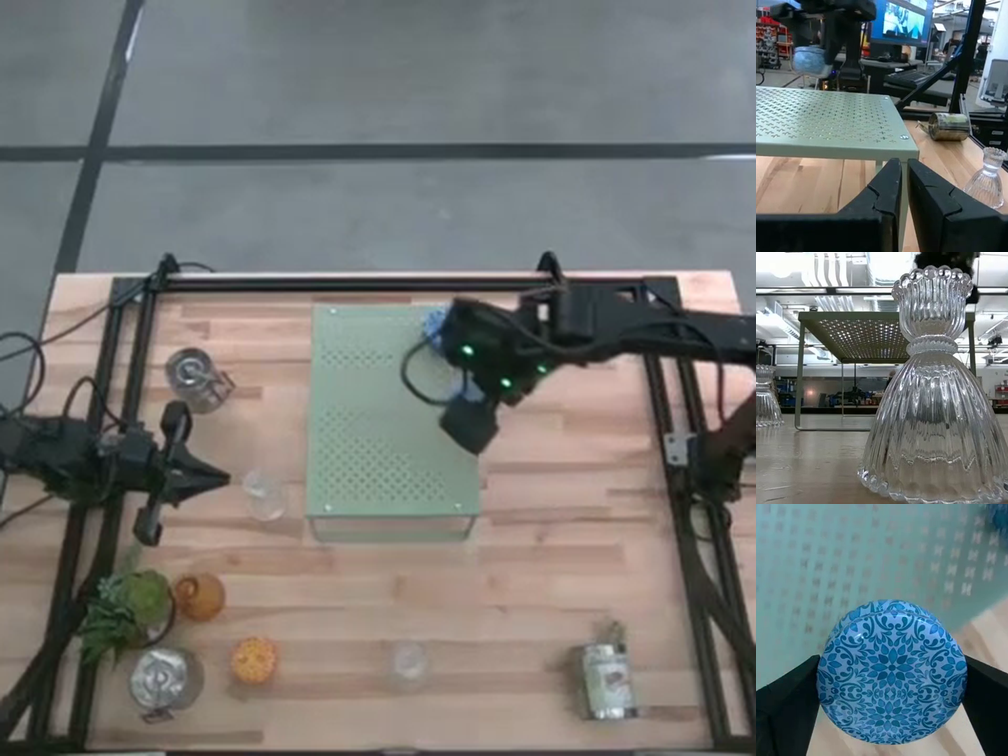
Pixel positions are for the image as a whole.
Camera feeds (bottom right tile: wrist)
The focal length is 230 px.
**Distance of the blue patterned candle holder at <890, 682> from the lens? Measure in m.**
0.088

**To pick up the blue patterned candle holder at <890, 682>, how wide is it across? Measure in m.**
0.062

